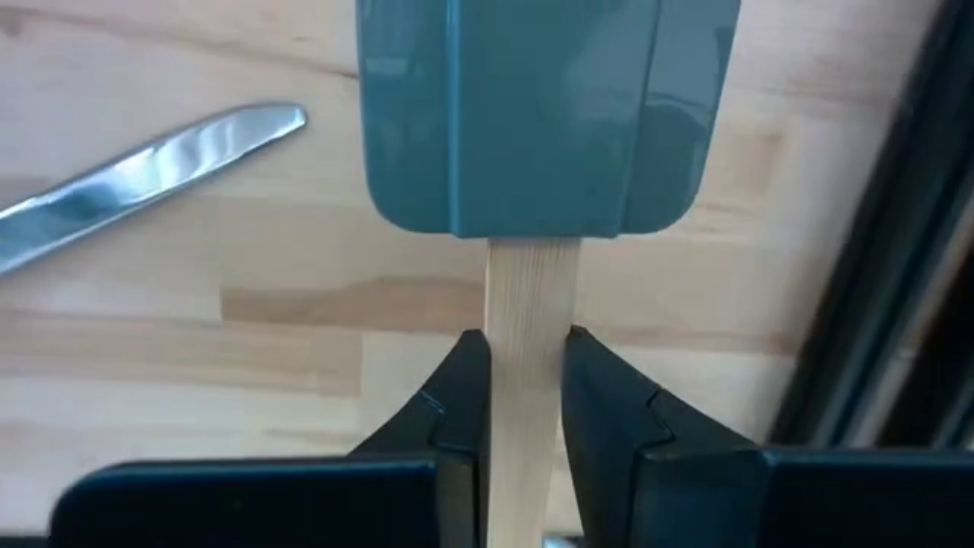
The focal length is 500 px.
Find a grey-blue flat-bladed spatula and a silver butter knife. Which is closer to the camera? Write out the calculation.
Grey-blue flat-bladed spatula: at (530, 113), depth ≈ 7.7 cm
Silver butter knife: at (145, 165), depth ≈ 14.5 cm
Comparison: 7.7 < 14.5
Answer: grey-blue flat-bladed spatula
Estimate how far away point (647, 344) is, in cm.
18.7
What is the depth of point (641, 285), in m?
0.18
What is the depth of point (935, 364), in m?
0.19
